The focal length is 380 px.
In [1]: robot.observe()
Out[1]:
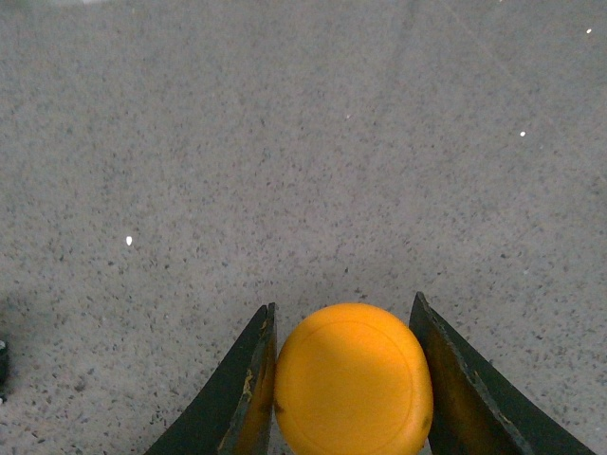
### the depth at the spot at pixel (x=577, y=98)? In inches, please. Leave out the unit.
12.6

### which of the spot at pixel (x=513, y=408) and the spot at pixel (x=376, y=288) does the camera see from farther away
spot at pixel (x=376, y=288)

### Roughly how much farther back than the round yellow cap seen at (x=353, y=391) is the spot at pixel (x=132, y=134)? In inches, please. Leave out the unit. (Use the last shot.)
7.3

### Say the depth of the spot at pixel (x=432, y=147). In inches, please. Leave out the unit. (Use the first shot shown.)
10.9

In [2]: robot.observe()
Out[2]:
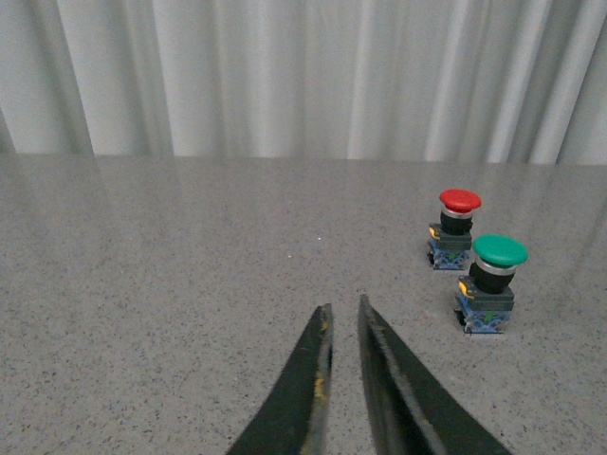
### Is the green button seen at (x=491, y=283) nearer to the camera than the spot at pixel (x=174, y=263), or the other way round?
green button seen at (x=491, y=283)

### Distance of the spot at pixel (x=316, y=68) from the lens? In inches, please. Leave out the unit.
25.1

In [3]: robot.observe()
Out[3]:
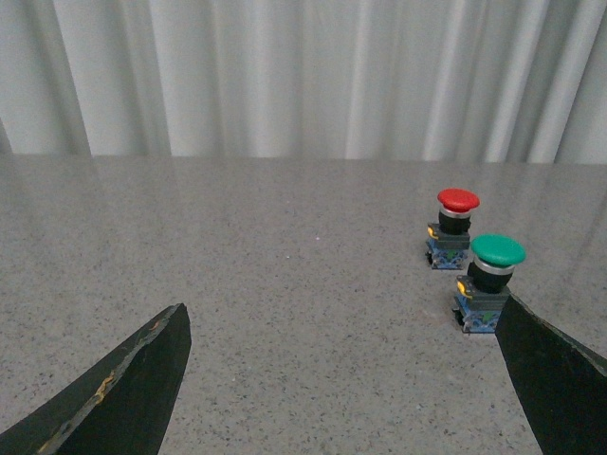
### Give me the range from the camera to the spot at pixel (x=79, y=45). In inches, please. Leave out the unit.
23.6

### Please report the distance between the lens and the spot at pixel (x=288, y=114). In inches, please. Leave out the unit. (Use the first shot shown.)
11.3

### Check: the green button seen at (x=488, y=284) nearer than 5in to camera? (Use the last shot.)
Nope.

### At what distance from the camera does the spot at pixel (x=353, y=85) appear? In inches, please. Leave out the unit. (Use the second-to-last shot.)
25.0

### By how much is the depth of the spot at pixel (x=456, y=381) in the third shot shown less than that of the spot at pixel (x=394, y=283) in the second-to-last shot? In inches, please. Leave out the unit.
3.9

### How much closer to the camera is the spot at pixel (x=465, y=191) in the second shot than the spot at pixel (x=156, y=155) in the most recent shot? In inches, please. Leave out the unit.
13.4

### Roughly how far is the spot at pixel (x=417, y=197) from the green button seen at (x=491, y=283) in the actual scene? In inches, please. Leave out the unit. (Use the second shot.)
10.9

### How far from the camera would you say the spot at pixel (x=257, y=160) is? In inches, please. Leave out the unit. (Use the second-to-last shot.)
27.3

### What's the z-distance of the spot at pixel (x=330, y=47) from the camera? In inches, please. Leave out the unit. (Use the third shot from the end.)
13.4

